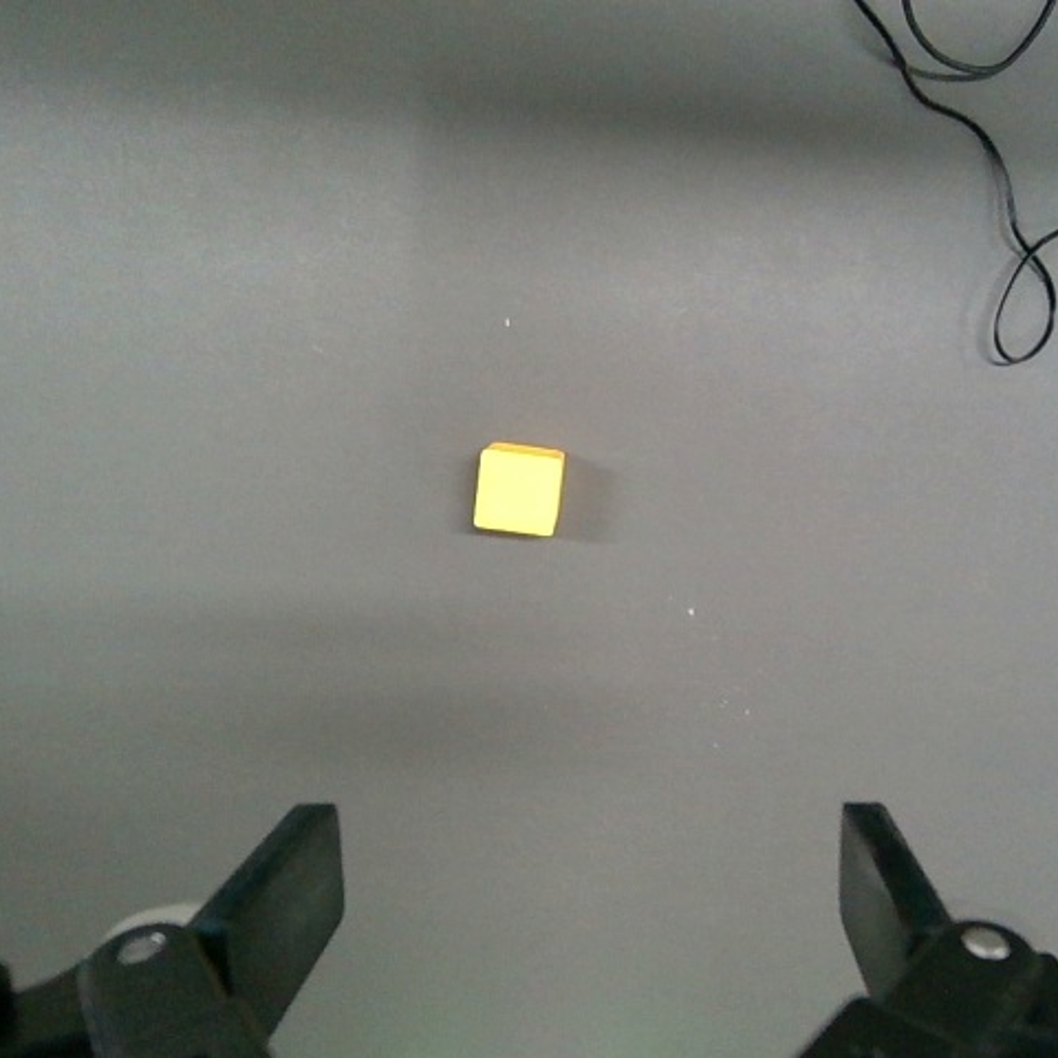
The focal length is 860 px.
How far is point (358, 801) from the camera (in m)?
0.63
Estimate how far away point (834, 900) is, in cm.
65.6
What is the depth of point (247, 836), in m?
0.63
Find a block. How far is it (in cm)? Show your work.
Position in the image: (519, 479)
Opposite edges: (514, 531), (524, 446)
Span in the image = √((524 - 514)² + (531 - 446)²) = 86 px
Physical span ≈ 5.4 cm
Depth = focal length × physical span / span in the image = 860 × 5.4 / 86 = 54.0 cm
